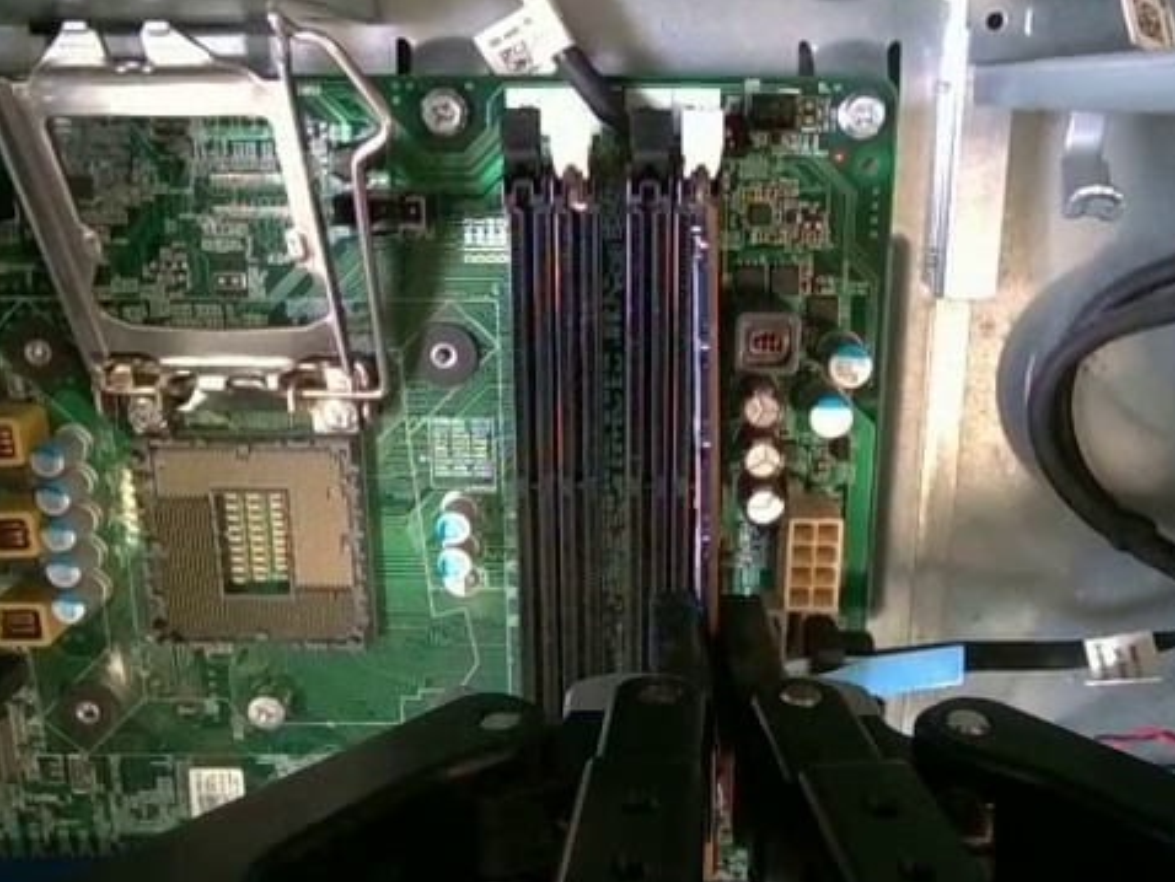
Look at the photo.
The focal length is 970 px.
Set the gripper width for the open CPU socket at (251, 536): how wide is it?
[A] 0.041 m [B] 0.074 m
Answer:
[A]
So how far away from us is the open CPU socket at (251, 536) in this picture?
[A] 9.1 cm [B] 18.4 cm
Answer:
[B]
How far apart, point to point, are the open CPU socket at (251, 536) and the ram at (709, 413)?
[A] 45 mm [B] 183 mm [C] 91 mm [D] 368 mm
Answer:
[C]
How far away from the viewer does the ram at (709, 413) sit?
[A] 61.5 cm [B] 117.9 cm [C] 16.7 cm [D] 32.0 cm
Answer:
[C]
